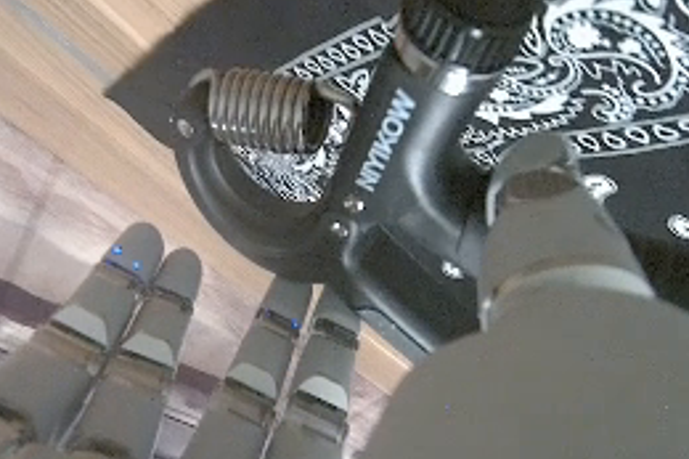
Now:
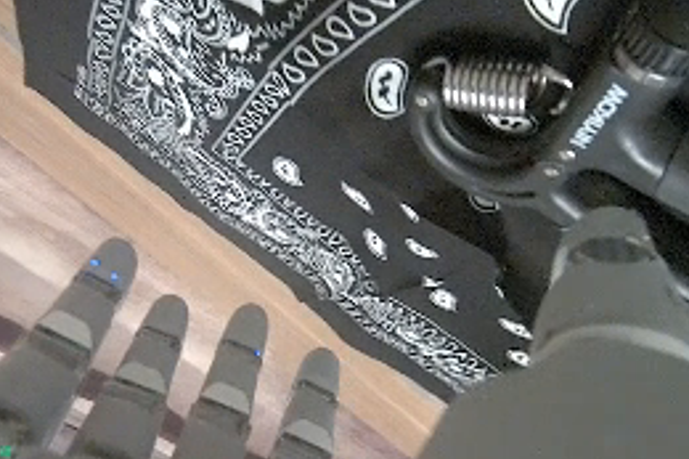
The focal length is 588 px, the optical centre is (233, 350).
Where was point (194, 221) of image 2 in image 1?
[128, 129]
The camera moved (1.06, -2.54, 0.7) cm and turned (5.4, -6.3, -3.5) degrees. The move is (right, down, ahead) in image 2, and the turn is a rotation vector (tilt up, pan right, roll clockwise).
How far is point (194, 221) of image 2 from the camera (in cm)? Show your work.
Same point in image 1: (128, 129)
Lens distortion: small, but non-square pixels can throw off triangulation
Estimated depth ≈ 52.7 cm
